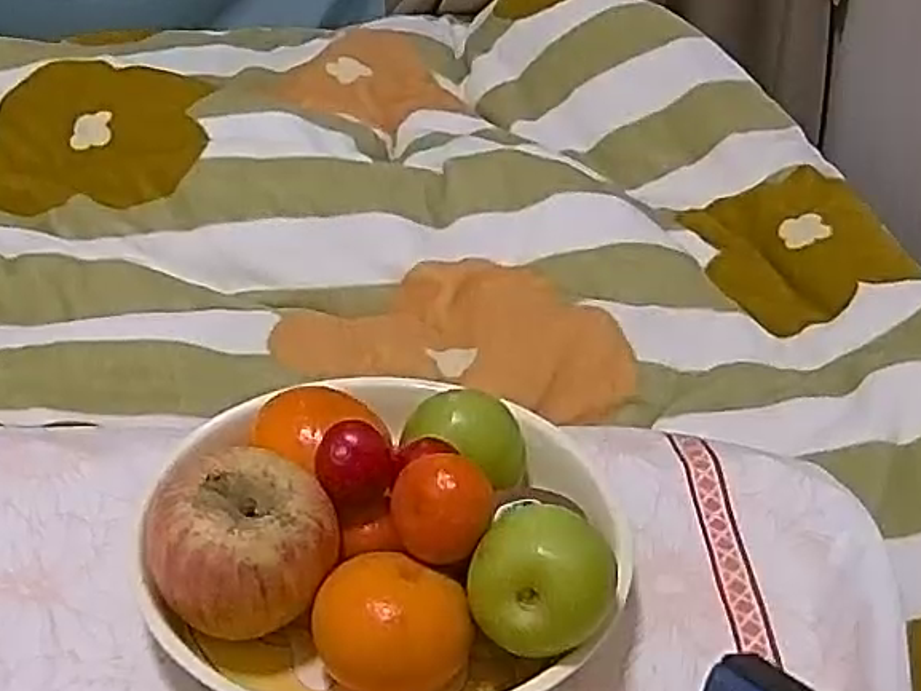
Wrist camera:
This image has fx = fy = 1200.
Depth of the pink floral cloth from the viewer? 49 centimetres
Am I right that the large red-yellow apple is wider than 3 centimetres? yes
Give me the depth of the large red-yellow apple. 42 centimetres
